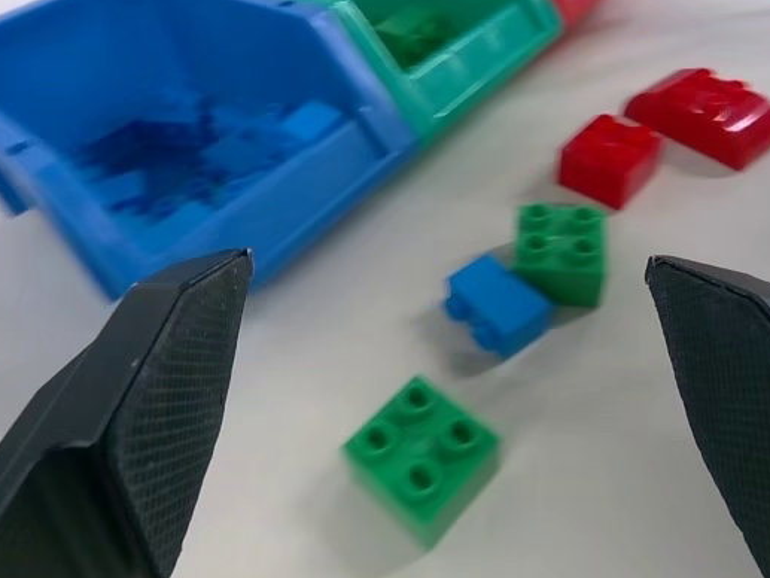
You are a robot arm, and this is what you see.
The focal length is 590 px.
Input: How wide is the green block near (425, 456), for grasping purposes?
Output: 3 centimeters
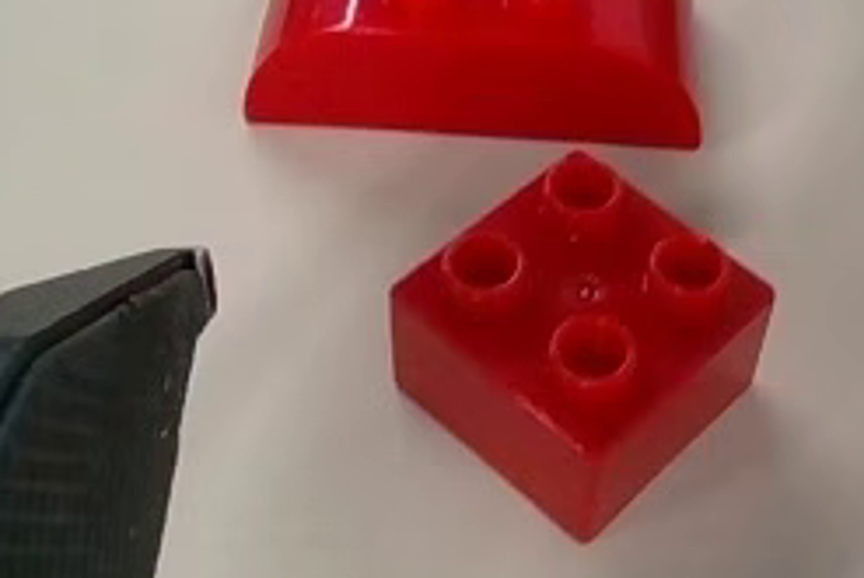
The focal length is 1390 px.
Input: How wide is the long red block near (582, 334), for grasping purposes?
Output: 3 centimeters
